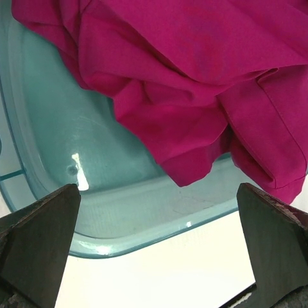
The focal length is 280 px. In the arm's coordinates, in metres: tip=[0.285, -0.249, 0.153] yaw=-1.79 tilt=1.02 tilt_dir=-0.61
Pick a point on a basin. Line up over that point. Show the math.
Basin: pixel (13, 160)
Going straight down, the gripper lands at: (81, 178)
Offset right in the image: about -0.064 m
Offset up in the image: about 0.016 m
Image right, in the arm's axes = (cos(yaw), sin(yaw)) = (cos(-1.79), sin(-1.79)) = (-0.217, -0.976)
Image up, in the arm's axes = (-sin(yaw), cos(yaw)) = (0.976, -0.217)
Move = offset right * image right + offset up * image up = -0.064 * (-0.217, -0.976) + 0.016 * (0.976, -0.217) = (0.030, 0.059) m
Goal = tip + move = (0.285, -0.249) + (0.030, 0.059) = (0.315, -0.190) m
Length of the move = sqrt(0.030^2 + 0.059^2) = 0.066 m
Lined up before the move (within 0.02 m)? 0.066 >= 0.02, so no
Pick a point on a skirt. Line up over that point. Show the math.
Skirt: pixel (193, 70)
Going straight down, the gripper lands at: (81, 178)
Offset right in the image: about 0.082 m
Offset up in the image: about 0.098 m
Image right, in the arm's axes = (cos(yaw), sin(yaw)) = (cos(-1.79), sin(-1.79)) = (-0.217, -0.976)
Image up, in the arm's axes = (-sin(yaw), cos(yaw)) = (0.976, -0.217)
Move = offset right * image right + offset up * image up = 0.082 * (-0.217, -0.976) + 0.098 * (0.976, -0.217) = (0.078, -0.101) m
Goal = tip + move = (0.285, -0.249) + (0.078, -0.101) = (0.363, -0.350) m
Length of the move = sqrt(0.078^2 + (-0.101)^2) = 0.128 m
Lined up before the move (within 0.02 m)? 0.128 >= 0.02, so no
